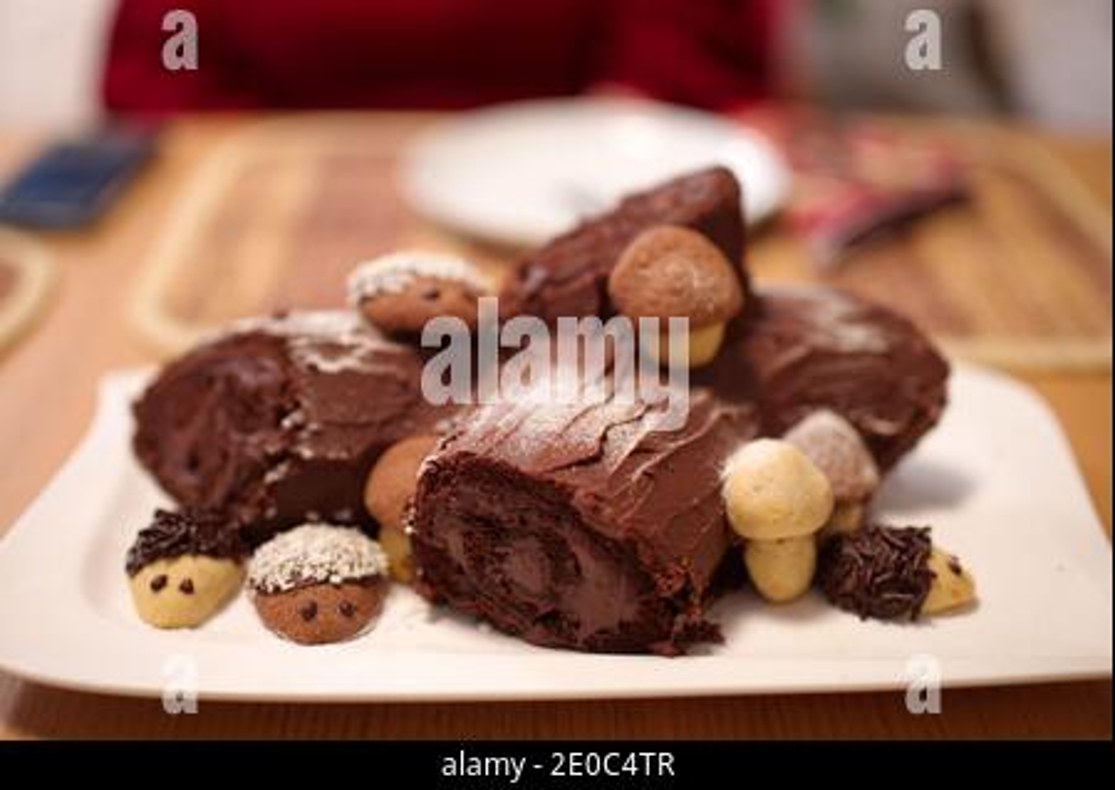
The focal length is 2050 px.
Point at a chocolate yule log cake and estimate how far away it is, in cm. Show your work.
Location: (581, 521)
Edges: (412, 528), (724, 516)
Apparent span = sqrt((724 - 412)**2 + (528 - 516)**2) = 312 px
True span ~ 10.3 cm
Distance from the camera = focal length * true span / apparent span = 2050 * 10.3 / 312 = 67.7 cm
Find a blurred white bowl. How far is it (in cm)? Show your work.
Location: (576, 164)
Edges: (402, 174), (774, 149)
Apparent span = sqrt((774 - 402)**2 + (174 - 149)**2) = 373 px
True span ~ 20.7 cm
Distance from the camera = focal length * true span / apparent span = 2050 * 20.7 / 373 = 113.8 cm
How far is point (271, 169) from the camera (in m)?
1.163
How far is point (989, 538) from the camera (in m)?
0.756
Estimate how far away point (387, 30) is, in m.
1.300
